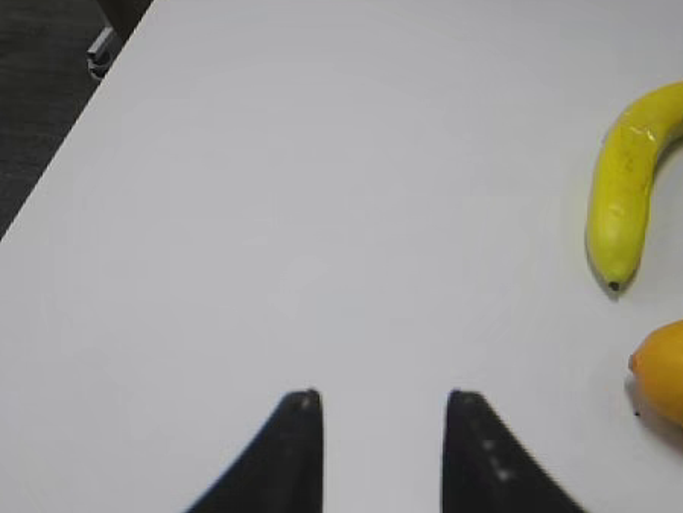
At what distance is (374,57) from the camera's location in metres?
0.512

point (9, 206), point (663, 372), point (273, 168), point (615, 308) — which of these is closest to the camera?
point (663, 372)

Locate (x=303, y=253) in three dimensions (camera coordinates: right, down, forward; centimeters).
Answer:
(-2.1, -0.2, 41.3)

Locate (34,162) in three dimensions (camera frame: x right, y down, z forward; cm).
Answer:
(-64.3, -19.8, 159.6)

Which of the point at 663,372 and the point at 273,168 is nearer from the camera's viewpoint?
the point at 663,372

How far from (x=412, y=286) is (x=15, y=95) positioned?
5.266 ft

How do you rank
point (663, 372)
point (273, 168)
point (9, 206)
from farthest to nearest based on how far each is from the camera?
1. point (9, 206)
2. point (273, 168)
3. point (663, 372)

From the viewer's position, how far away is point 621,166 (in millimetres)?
396

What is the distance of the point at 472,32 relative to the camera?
1.707 feet

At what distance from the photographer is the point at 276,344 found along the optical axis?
38.0 centimetres

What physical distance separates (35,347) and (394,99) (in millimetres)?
259

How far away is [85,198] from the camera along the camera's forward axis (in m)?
0.455

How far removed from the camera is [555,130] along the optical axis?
0.455m

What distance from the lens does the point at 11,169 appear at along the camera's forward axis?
5.216 feet

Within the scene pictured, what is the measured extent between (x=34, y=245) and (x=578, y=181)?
314 millimetres

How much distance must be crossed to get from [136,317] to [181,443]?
0.258 ft

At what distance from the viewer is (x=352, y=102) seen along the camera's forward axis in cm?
48.5

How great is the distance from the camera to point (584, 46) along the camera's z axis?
19.77 inches

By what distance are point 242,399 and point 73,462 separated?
3.19 inches

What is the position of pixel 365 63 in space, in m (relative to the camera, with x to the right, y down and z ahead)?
(0.017, -0.132, 0.509)

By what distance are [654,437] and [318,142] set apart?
253 mm

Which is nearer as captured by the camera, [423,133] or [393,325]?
[393,325]
